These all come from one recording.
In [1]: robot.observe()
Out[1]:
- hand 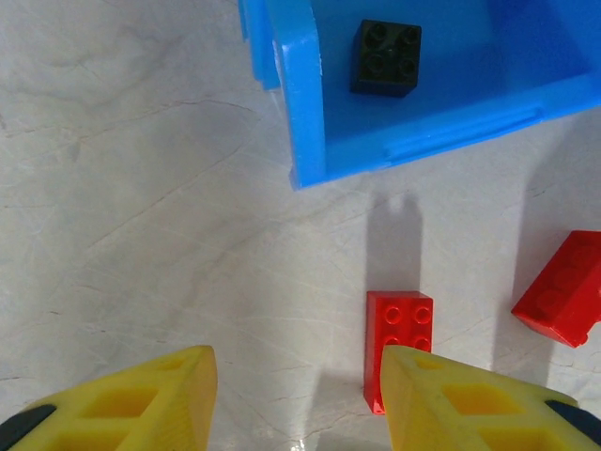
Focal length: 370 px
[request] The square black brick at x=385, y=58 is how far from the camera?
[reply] 190 mm.
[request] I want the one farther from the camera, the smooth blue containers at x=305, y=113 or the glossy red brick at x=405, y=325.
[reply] The glossy red brick.
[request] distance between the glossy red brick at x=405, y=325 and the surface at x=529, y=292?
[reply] 86 mm.
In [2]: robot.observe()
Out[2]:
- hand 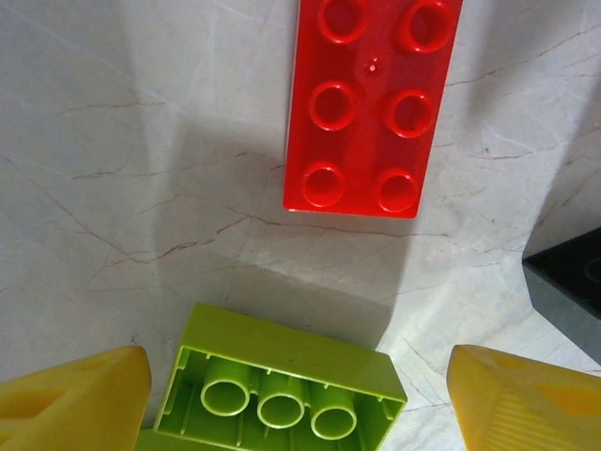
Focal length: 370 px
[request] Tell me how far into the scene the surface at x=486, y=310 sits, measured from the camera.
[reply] 119 mm.
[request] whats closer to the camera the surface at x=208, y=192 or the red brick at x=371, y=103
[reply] The red brick at x=371, y=103.
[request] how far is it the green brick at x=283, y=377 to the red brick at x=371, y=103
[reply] 75 mm.
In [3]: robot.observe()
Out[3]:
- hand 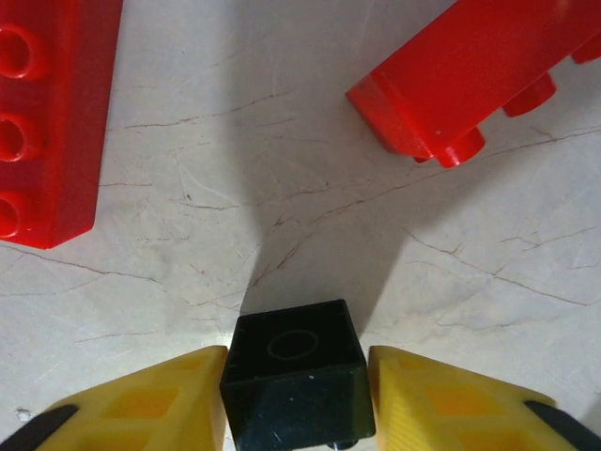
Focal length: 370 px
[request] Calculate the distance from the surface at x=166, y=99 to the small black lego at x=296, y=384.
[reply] 74 mm.
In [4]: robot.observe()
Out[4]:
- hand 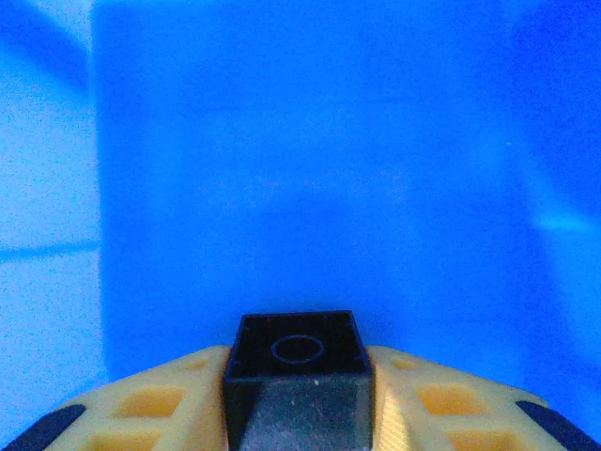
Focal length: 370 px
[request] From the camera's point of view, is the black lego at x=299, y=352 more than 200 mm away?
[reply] No.
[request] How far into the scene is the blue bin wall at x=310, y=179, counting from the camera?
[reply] 111 mm.
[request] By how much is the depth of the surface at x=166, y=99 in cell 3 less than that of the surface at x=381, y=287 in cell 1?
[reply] 121 mm.
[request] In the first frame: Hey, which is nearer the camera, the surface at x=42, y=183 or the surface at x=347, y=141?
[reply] The surface at x=347, y=141.
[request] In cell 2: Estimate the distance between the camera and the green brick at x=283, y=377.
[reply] 103 mm.
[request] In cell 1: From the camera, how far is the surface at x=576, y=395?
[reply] 225 mm.
